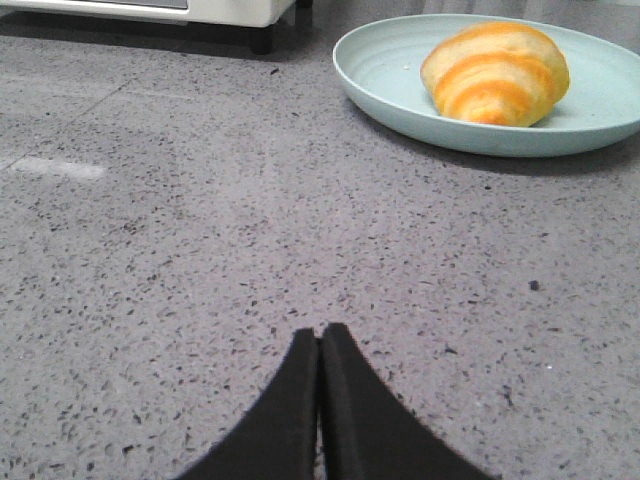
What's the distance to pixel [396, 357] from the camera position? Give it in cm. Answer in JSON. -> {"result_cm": 16.0}
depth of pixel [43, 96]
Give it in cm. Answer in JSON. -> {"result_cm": 31.1}
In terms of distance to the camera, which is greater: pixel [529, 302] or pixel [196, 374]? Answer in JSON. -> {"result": "pixel [529, 302]"}
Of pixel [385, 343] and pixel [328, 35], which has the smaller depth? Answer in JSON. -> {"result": "pixel [385, 343]"}
